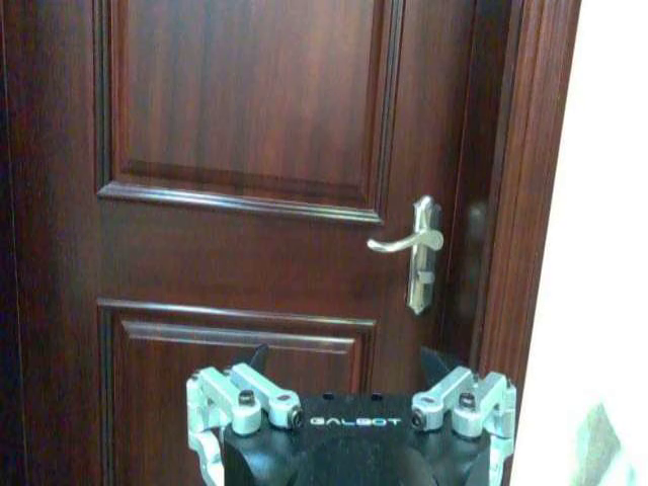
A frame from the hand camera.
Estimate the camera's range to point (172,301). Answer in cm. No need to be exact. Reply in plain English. Seen from the camera, point (172,301) lies at a depth of 45 cm.
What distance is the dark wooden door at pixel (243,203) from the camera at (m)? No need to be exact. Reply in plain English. Seen from the camera, the dark wooden door at pixel (243,203) lies at a depth of 0.44 m.
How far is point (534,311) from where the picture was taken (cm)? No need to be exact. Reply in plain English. Point (534,311) lies at roughly 37 cm from the camera.
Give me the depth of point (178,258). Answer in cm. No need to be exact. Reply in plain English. Along the camera's viewing axis, point (178,258) is 45 cm out.
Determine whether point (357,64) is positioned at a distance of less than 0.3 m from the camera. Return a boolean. false
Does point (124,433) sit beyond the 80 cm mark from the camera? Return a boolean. false
